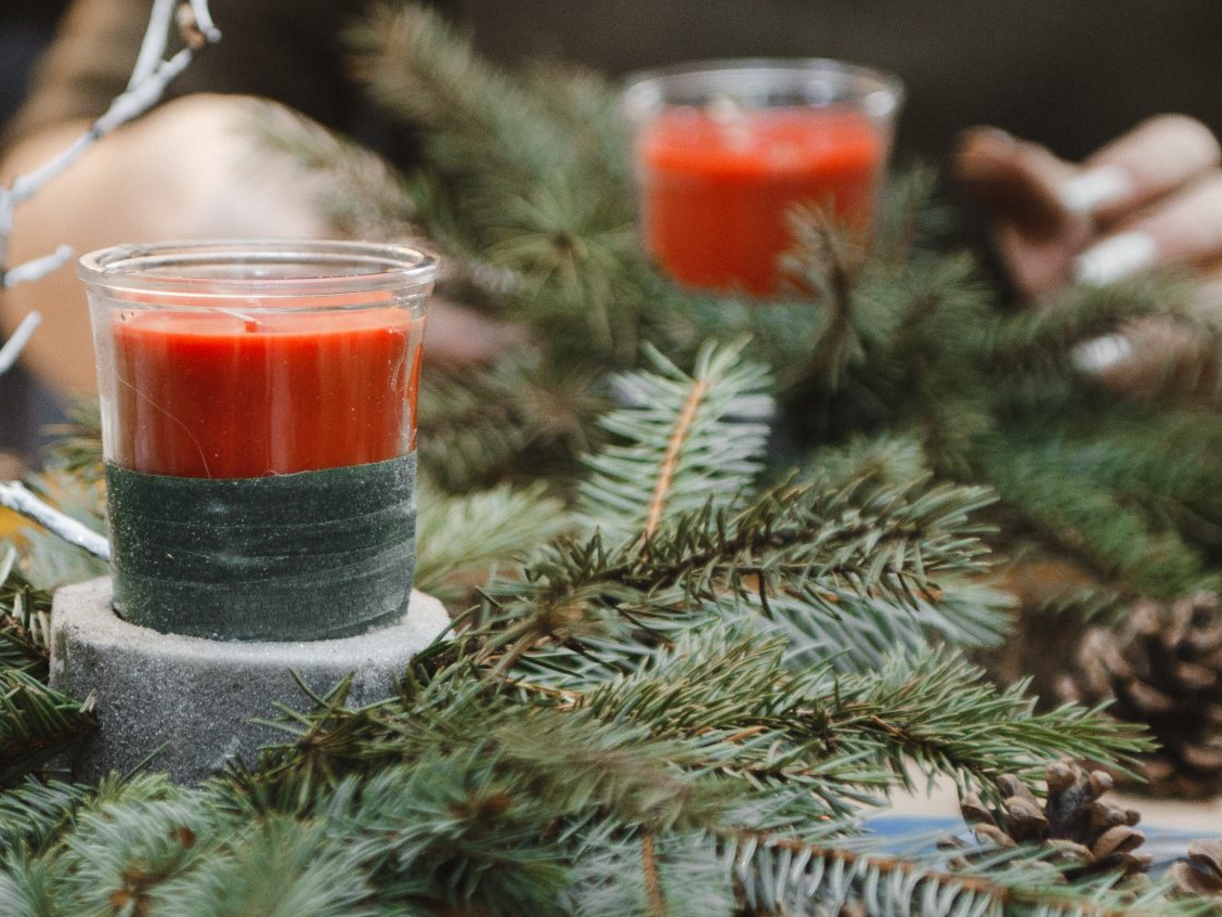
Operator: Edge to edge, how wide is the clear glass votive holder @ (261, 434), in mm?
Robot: about 66 mm
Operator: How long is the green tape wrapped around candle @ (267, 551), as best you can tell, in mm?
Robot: about 63 mm
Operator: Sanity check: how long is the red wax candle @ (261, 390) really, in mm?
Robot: about 63 mm
